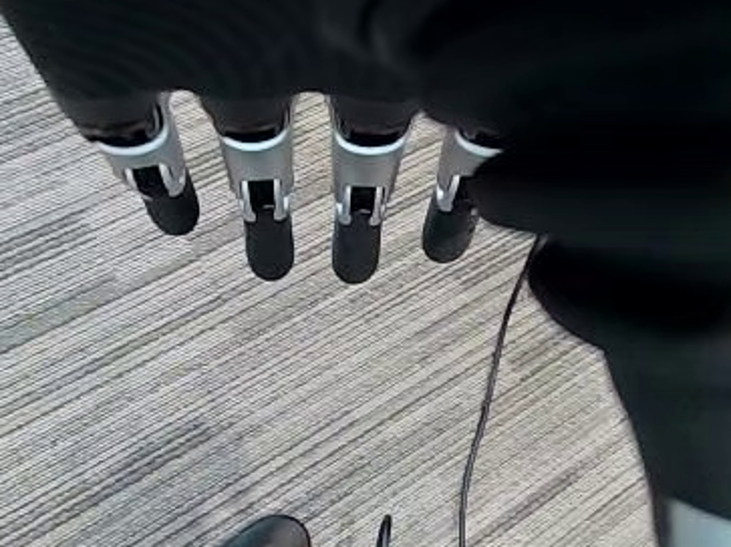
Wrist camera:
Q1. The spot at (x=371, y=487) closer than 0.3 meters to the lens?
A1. no

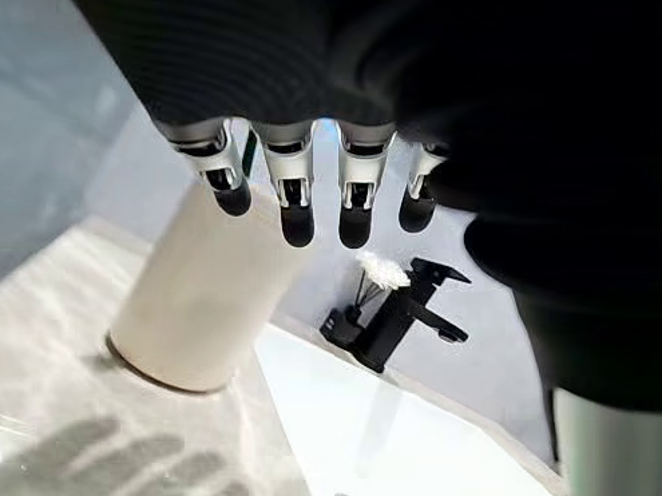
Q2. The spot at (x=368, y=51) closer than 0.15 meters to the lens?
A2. yes

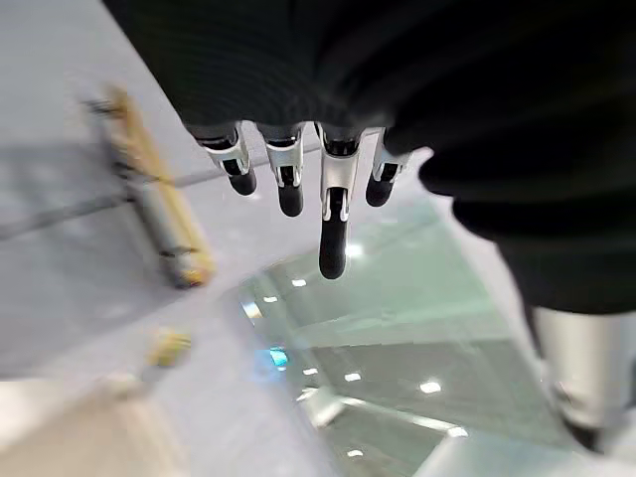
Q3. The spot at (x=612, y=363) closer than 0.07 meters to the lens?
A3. no

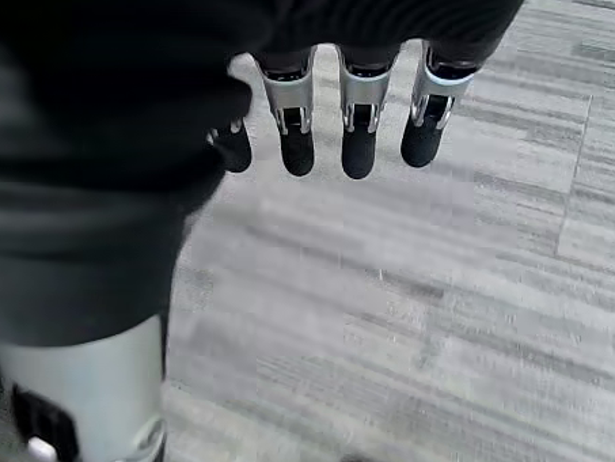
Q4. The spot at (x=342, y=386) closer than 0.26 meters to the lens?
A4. no

